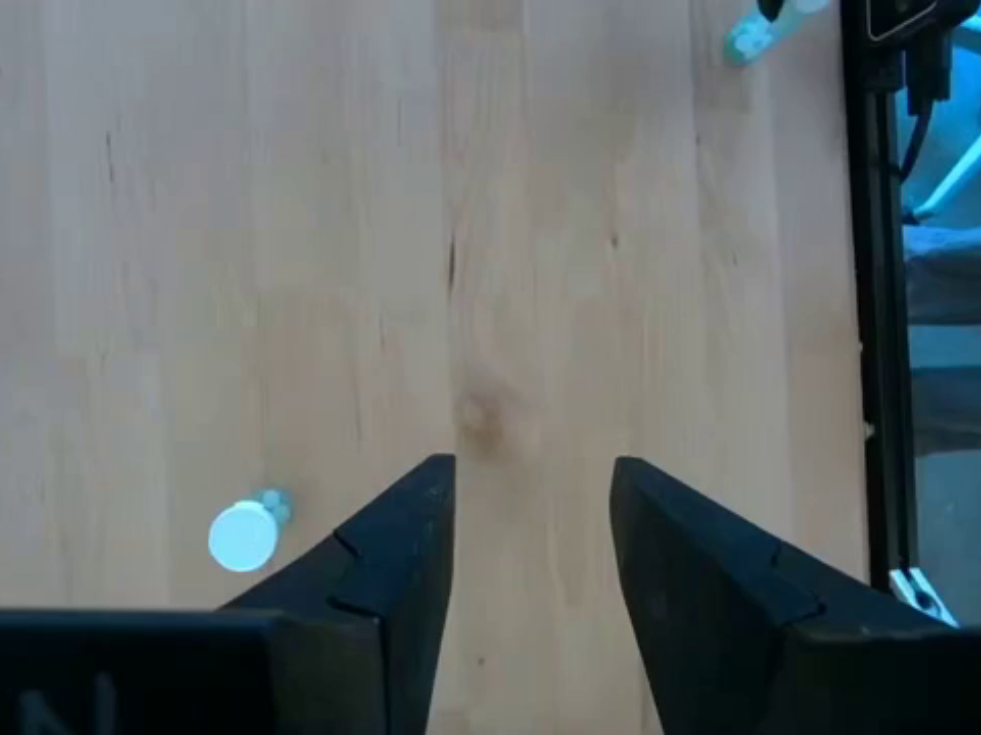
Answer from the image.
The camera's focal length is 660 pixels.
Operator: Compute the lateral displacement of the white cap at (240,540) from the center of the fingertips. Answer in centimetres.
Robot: 10.5cm left
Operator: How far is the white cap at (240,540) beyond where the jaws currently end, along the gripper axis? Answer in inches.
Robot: 5.1in
